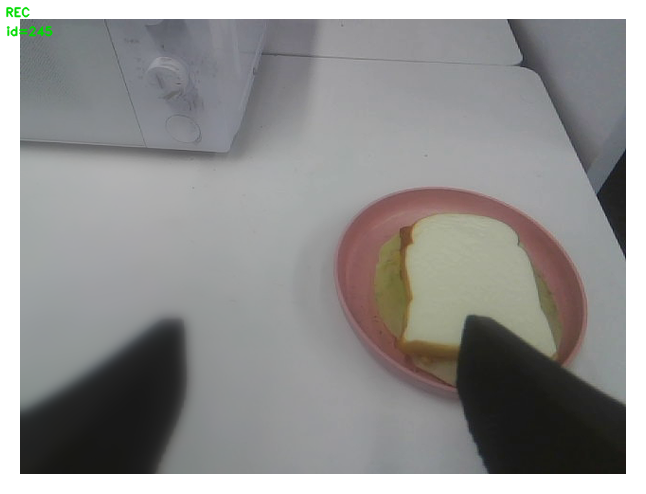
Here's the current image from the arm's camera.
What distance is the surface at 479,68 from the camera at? ~68.5 centimetres.
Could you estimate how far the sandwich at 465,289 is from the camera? ~36.9 centimetres.
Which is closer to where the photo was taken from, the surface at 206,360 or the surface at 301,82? The surface at 206,360.
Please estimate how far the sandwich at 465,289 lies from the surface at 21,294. ~37.9 centimetres.
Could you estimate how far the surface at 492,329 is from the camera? ~10.8 centimetres.
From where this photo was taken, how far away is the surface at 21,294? ~41.9 centimetres.
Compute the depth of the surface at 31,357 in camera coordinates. ~38.0 centimetres.
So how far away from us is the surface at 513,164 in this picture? ~54.9 centimetres.
